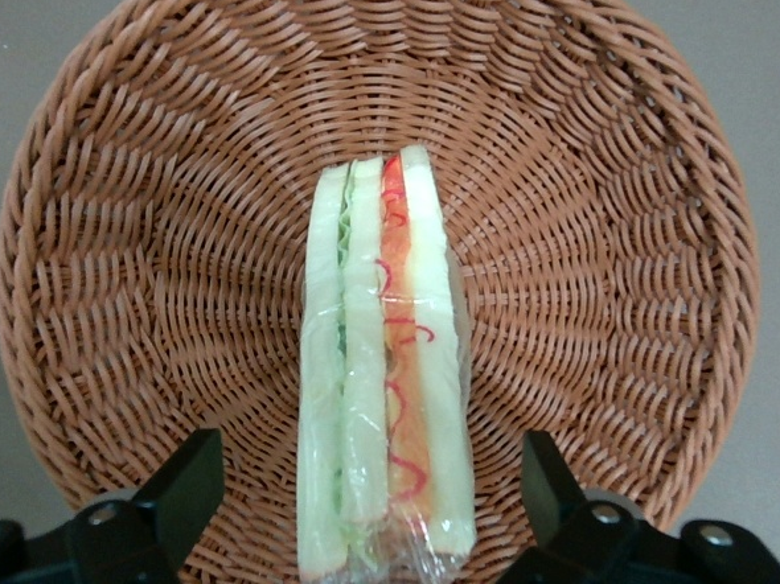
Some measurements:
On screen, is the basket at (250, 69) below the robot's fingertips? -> No.
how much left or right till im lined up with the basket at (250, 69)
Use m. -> With respect to the gripper tips, the lateral displacement of the basket at (250, 69) is 0.056 m left.
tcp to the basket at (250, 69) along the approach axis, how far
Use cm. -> Depth-wise, along the approach, the basket at (250, 69) lies in front of the fingers by 7.3 cm.
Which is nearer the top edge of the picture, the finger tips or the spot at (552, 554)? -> The finger tips are nearer the top of the picture than the spot at (552, 554).
